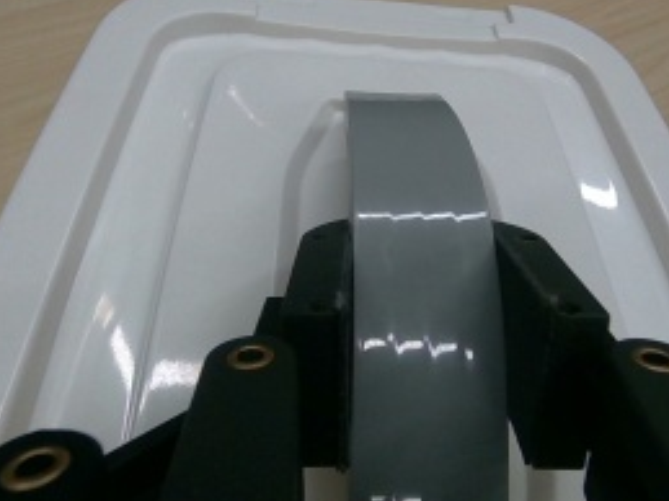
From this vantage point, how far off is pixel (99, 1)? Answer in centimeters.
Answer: About 34.2 centimeters.
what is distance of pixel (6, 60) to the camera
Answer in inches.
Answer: About 12.1 inches.
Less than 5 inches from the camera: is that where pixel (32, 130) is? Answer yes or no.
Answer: No.
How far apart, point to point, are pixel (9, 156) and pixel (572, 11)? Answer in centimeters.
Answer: About 35.2 centimeters.
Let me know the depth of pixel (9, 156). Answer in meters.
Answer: About 0.272 meters.
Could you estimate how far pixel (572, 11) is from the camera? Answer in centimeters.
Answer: About 36.8 centimeters.
